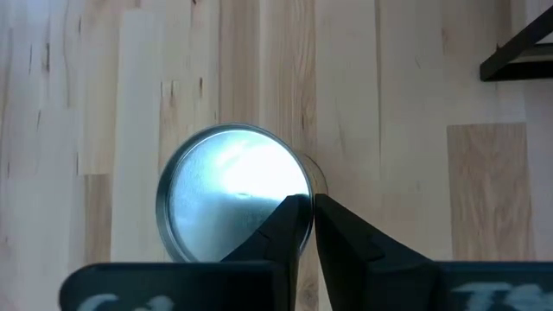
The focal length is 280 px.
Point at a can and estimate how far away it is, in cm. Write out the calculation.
Pixel: (233, 171)
Edge pixels: (157, 223), (294, 151)
Apparent span = sqrt((294 - 157)^2 + (223 - 151)^2) = 155 px
Physical span ≈ 6.7 cm
Depth = focal length * physical span / apparent span = 280 * 6.7 / 155 = 12.1 cm
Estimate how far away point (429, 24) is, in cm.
19.3
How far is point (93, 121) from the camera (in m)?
0.248
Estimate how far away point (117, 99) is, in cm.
24.4
